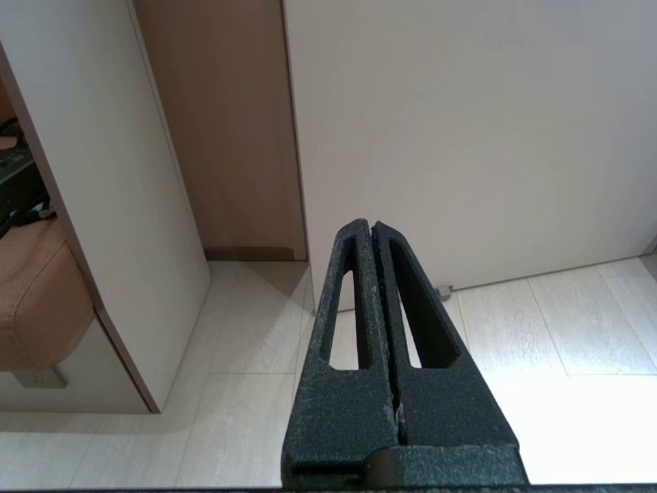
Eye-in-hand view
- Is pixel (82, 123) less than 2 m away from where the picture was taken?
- Yes.
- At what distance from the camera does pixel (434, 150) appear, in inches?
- 32.7 in.
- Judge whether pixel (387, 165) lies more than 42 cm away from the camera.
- Yes.
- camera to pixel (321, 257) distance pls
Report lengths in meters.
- 0.945 m.
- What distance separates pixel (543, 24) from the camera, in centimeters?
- 72.6 cm.
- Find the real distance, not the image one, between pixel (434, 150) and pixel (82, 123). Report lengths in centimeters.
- 59.0 cm.
